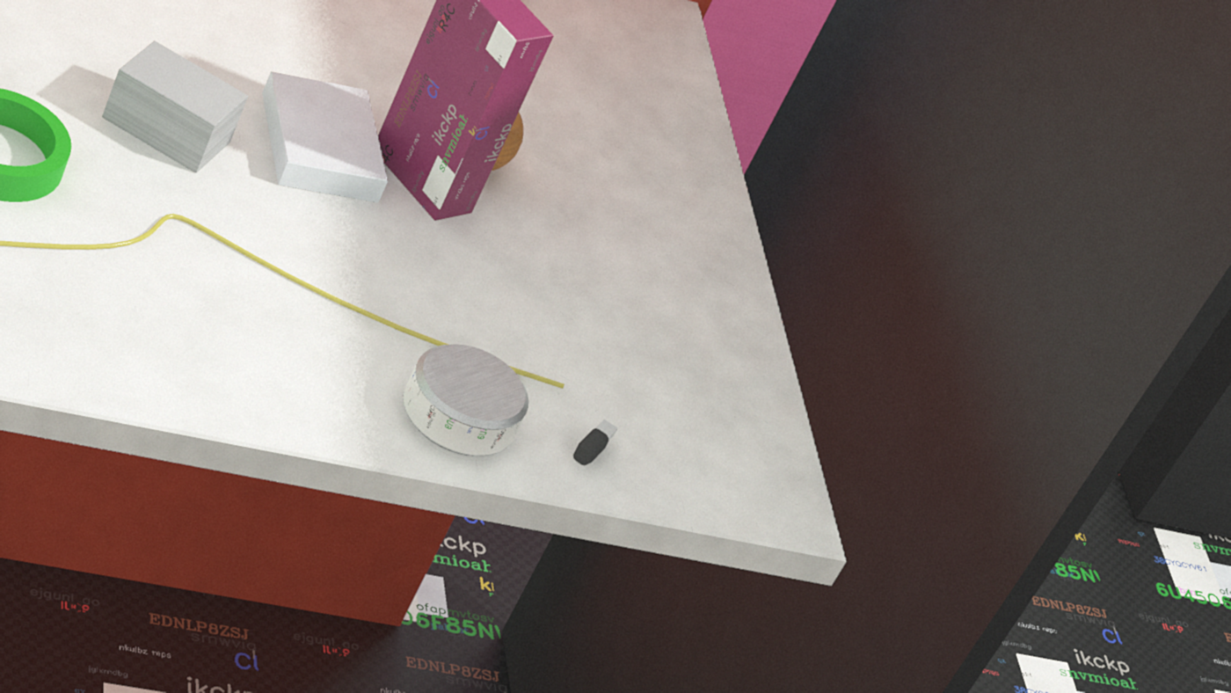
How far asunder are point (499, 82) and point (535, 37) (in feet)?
0.142

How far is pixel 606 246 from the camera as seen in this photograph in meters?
2.343

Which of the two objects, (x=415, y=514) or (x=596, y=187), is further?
(x=415, y=514)

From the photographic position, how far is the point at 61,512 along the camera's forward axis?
2.995 meters

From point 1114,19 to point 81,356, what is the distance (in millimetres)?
805

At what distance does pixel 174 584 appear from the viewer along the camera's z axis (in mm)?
3086

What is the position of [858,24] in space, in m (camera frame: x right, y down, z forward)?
(0.218, -0.288, 2.664)

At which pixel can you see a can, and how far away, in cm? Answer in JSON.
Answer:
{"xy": [465, 400], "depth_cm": 207.8}

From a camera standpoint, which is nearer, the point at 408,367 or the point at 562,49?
the point at 408,367

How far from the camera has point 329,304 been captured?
2156mm

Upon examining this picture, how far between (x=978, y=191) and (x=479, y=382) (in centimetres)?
49.9

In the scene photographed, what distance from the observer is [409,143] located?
228.4 cm

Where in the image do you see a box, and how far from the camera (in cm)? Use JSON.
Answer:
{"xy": [324, 137], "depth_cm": 226.5}

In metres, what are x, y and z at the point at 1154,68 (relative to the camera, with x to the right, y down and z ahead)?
(0.390, -0.202, 2.157)

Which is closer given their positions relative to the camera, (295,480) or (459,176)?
(295,480)

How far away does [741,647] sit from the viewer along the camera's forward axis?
2.632m

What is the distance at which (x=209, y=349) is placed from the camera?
2.069 metres

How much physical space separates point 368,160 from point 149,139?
16.8 centimetres

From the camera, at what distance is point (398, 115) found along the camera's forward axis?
2287 millimetres
